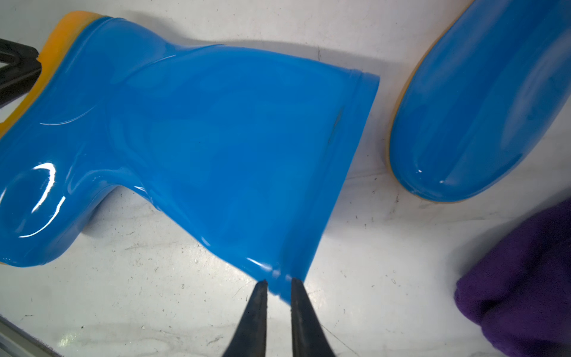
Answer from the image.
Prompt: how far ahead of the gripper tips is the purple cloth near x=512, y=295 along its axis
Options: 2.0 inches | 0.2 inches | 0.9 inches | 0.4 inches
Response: 0.9 inches

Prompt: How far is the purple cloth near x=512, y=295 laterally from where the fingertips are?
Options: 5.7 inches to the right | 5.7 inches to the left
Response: 5.7 inches to the right

